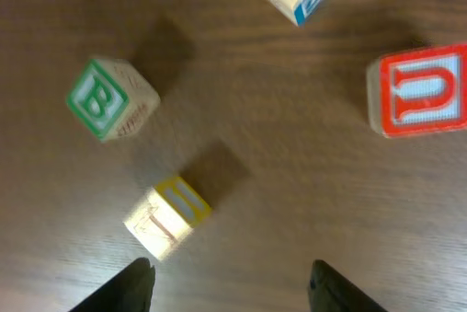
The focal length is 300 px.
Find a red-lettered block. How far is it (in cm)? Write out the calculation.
Location: (420, 81)
Edge pixels: (417, 50), (427, 132)
Apparent span = √((427 − 417)² + (132 − 50)²) = 83 px
True span ≈ 3.1 cm
Distance from the camera = focal length × true span ÷ apparent span = 300 × 3.1 ÷ 83 = 11.2 cm
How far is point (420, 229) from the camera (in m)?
0.151
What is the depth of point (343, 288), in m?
0.072
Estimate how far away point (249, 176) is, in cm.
17.0
